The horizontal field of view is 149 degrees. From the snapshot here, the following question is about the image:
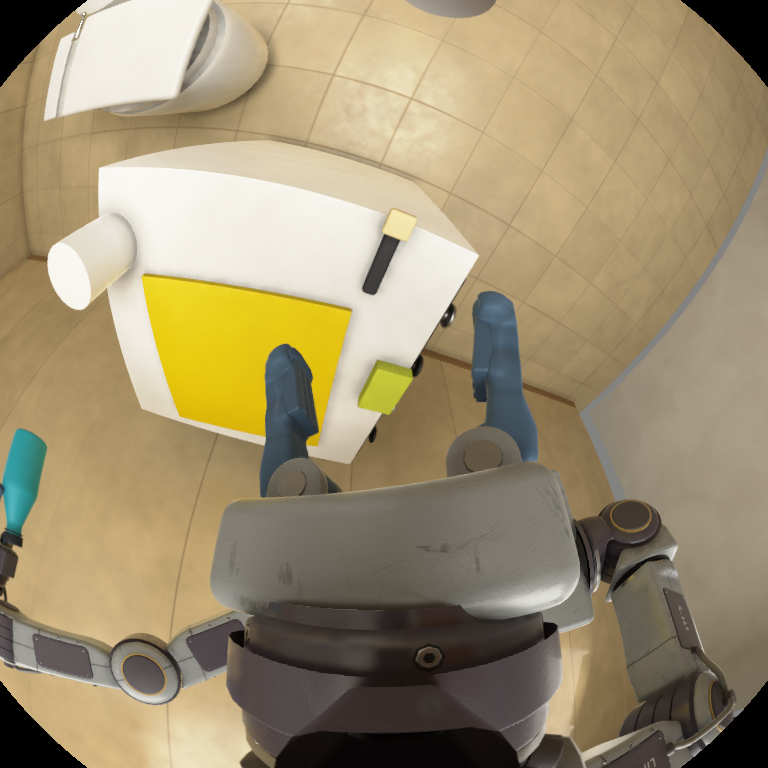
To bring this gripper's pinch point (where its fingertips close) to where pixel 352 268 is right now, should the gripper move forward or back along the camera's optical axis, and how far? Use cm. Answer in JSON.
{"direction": "forward", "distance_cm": 25.3}

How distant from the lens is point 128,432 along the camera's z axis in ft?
2.177

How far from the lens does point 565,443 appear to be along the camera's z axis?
1518 mm

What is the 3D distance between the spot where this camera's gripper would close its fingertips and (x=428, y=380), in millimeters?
1290

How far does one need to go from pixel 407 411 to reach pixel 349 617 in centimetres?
117.7

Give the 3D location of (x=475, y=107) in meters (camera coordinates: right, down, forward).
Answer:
(0.341, -1.029, 0.703)

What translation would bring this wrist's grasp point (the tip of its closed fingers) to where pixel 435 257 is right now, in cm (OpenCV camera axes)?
(6.8, -14.9, 24.2)

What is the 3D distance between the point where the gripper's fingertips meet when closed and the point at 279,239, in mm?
308

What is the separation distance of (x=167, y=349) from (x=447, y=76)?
123.7cm

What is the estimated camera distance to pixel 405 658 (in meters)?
0.025

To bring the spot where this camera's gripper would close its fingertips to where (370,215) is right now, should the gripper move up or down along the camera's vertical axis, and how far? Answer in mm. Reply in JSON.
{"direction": "up", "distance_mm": 189}

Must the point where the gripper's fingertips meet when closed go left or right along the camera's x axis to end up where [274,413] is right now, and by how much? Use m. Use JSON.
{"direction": "left", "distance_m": 0.039}

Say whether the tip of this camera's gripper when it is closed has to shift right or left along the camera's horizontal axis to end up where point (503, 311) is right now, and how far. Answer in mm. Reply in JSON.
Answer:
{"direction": "right", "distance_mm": 41}

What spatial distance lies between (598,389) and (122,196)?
2613 mm

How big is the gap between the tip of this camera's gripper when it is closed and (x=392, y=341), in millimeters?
349

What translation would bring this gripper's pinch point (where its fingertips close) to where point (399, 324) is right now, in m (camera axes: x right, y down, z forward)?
(0.023, -0.071, 0.322)

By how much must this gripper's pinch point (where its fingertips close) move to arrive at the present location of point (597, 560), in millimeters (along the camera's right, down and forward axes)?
(234, 214, 98)

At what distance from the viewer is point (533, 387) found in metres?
1.791

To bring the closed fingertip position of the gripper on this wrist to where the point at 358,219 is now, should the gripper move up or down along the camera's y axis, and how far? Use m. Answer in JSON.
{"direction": "up", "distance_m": 0.185}

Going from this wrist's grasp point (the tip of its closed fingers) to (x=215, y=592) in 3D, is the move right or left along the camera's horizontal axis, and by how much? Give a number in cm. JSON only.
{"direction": "left", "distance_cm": 3.5}
